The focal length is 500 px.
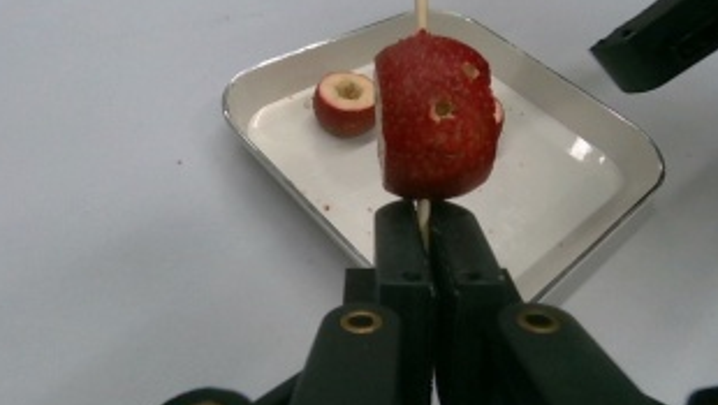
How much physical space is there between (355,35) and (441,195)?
173mm

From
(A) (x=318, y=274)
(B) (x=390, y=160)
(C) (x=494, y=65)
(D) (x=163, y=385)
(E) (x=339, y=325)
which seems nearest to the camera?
(E) (x=339, y=325)

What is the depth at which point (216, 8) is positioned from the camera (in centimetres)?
28.3

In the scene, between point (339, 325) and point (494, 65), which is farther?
point (494, 65)

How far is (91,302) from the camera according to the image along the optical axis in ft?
0.532

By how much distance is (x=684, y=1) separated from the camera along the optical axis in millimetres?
142

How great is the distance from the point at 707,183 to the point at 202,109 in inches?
9.40

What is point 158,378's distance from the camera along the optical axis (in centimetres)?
14.9

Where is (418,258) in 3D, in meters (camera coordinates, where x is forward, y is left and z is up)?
(0.084, -0.010, -0.009)

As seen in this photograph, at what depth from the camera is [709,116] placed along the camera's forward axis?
273 millimetres

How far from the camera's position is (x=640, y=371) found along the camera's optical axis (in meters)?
0.168

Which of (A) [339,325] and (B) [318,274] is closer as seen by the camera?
(A) [339,325]

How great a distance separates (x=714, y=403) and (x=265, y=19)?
0.896 ft

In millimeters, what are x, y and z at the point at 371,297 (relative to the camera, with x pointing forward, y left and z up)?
(82, -2, -16)

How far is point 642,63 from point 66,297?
0.645 feet

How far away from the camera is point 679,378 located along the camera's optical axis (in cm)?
16.8

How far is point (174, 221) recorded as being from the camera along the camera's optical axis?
0.186 metres

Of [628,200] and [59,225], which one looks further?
[628,200]

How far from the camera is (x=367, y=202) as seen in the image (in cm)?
19.9

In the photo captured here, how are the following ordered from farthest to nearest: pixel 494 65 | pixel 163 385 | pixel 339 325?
pixel 494 65 > pixel 163 385 > pixel 339 325

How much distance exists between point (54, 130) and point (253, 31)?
112 mm

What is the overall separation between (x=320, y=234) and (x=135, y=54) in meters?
0.139

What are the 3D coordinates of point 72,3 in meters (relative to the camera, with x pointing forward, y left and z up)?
(0.270, 0.152, 0.106)
